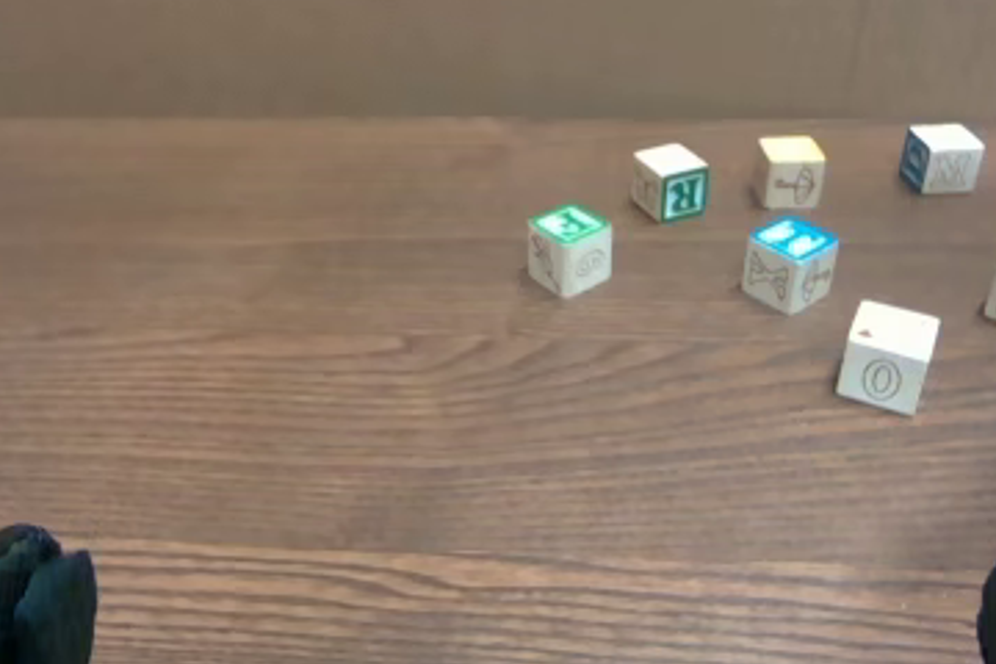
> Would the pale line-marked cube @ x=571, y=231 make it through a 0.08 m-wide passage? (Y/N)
Y.
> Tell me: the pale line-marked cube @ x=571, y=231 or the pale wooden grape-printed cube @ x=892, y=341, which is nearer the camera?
The pale wooden grape-printed cube.
